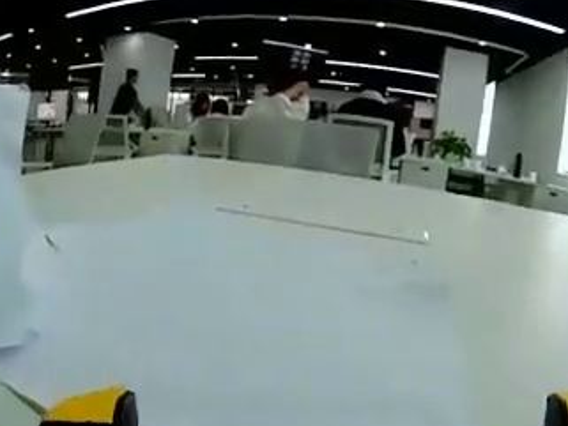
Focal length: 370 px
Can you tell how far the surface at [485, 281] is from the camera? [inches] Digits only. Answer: 12.0
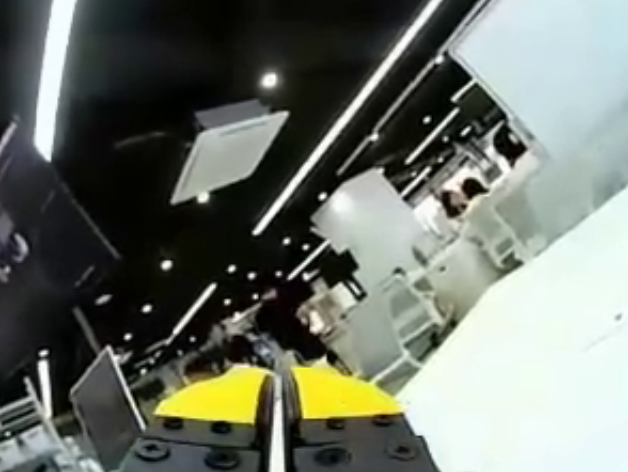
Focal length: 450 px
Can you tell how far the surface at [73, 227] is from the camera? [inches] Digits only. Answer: 30.5
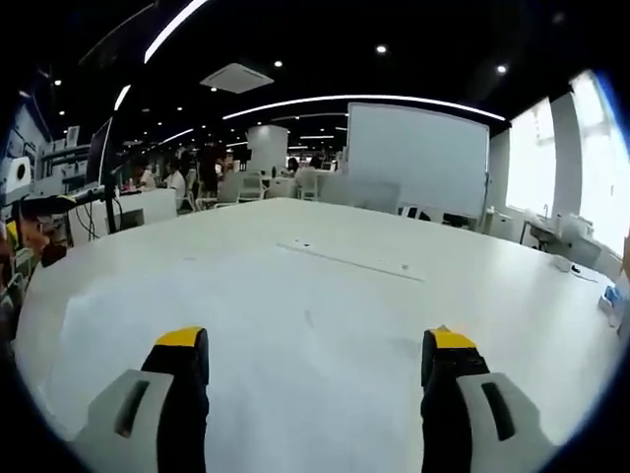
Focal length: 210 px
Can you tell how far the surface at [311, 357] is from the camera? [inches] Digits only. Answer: 6.5
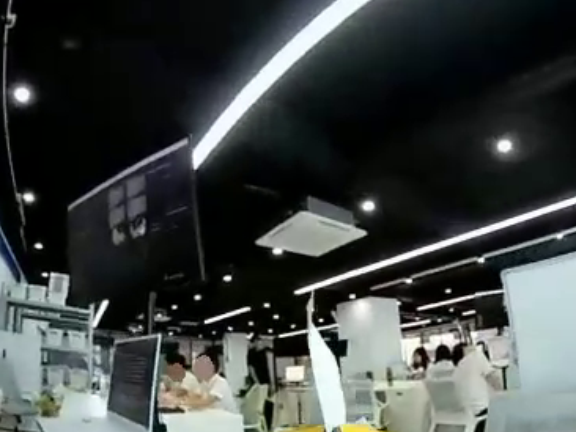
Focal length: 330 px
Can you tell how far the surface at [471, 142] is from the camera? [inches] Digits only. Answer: 104.6
